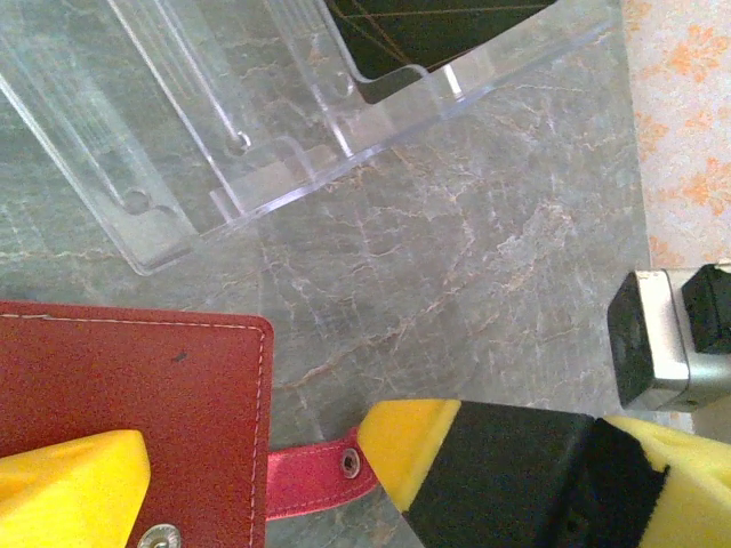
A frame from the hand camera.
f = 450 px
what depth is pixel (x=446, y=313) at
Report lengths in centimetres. about 21.2cm
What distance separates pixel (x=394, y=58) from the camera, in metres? about 0.108m
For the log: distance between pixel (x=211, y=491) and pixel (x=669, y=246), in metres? about 0.534m
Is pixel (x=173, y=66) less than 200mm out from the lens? yes
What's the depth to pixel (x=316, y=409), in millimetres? about 161mm
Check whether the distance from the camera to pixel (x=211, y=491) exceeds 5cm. yes
